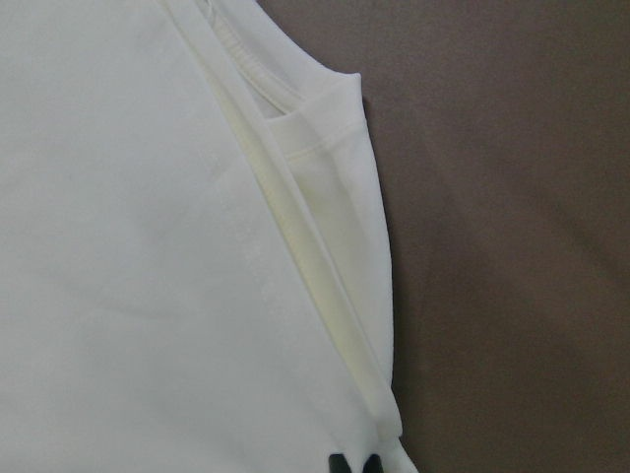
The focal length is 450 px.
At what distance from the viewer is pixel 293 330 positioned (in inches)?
7.74

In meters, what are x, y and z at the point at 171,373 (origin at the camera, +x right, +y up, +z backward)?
(-0.069, -0.066, -0.217)

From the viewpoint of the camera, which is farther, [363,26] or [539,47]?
[363,26]

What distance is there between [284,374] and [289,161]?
0.096 m

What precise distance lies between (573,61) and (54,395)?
0.951 ft

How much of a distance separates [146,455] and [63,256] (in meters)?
0.111

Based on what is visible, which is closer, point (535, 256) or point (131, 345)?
point (535, 256)

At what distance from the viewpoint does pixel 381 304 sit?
192 millimetres

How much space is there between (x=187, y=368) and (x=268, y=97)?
5.30 inches

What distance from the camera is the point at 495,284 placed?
184 mm

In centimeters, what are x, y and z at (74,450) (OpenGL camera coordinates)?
(-12.1, -10.8, -22.7)

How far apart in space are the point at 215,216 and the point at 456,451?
0.147 meters

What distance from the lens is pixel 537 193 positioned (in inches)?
7.25

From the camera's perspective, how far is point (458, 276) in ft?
0.619

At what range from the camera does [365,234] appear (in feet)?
0.658

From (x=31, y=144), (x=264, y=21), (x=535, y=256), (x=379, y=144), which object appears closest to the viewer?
(x=535, y=256)

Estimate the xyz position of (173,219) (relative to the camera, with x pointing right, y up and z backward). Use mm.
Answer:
(-71, 8, -227)

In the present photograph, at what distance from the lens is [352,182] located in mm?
204

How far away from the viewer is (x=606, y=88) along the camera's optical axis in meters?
0.182

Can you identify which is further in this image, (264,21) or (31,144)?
(31,144)

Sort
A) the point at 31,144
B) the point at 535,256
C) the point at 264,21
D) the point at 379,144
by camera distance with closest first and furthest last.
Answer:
the point at 535,256, the point at 379,144, the point at 264,21, the point at 31,144

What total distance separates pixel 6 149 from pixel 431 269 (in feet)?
0.807

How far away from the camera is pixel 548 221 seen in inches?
7.16
